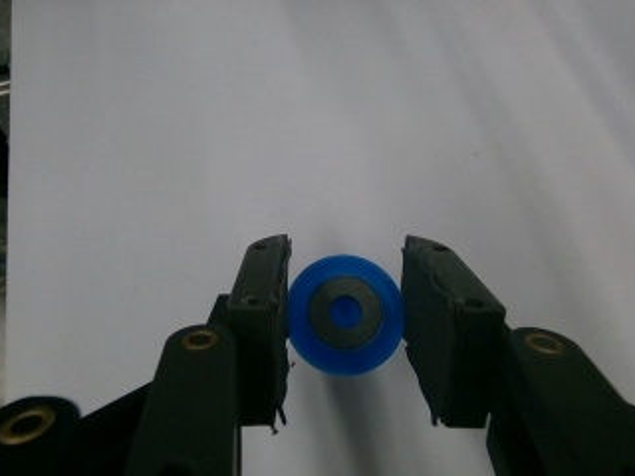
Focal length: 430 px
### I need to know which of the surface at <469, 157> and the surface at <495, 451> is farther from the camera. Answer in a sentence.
Seen from the camera, of the surface at <469, 157> and the surface at <495, 451> the further one is the surface at <469, 157>.

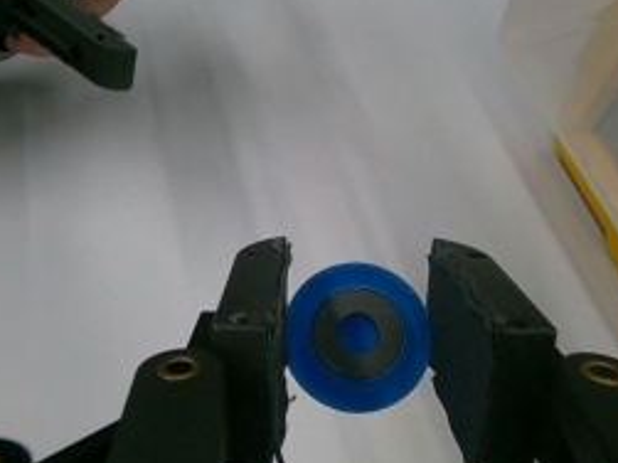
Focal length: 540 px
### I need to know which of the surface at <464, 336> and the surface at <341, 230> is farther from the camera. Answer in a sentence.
Seen from the camera, of the surface at <464, 336> and the surface at <341, 230> the further one is the surface at <341, 230>.

